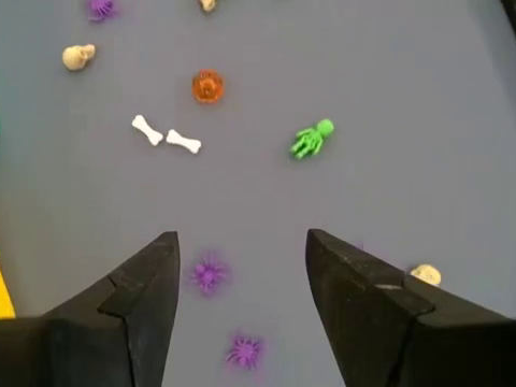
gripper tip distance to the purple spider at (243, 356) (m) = 0.160
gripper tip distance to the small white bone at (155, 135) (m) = 0.164
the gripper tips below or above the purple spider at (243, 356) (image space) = above
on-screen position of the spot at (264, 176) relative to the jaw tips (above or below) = above
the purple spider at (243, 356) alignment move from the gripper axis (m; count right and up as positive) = [0.015, -0.133]
